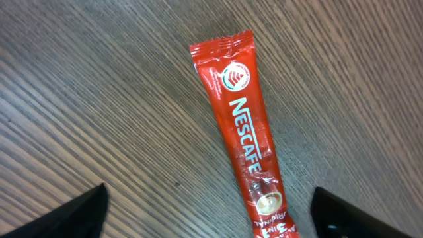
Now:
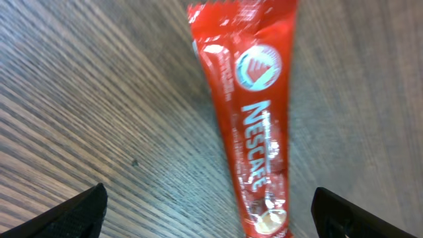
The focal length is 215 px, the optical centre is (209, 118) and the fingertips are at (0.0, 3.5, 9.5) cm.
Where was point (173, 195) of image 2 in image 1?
[207, 213]
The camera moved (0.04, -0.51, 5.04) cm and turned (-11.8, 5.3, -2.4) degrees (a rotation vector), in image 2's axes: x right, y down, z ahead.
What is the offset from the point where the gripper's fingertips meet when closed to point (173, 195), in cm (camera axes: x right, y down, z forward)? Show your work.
Same point in image 1: (207, 213)
Lens distortion: small
Corrected for the turn = (207, 213) rotated by (11.8, -5.3, 2.4) degrees = (185, 164)
Shift in y = 164 − 195 = -31 px
Pixels from centre = 164 − 118 = 46 px
Depth = (focal length × move down − pixels from centre × move ahead) / shift = (215 × (-0.51) − 46 × 5.04) / (-31) = (-109.65 − 231.84) / (-31) = -341.49 / (-31) = 11.0 cm
Right of the camera = (x − centre x) × depth / focal length = (173 − 209) × 11.0 / 215 = -1.8 cm
Down from the camera = (y − centre y) × depth / focal length = (195 − 118) × 11.0 / 215 = 3.9 cm
Offset = (right, down, depth) − fingertips = (-1.8, 3.9, 11.0) − (0.0, 3.5, 9.5) = (-1.8, 0.4, 1.5) cm
Between the fingers? maybe
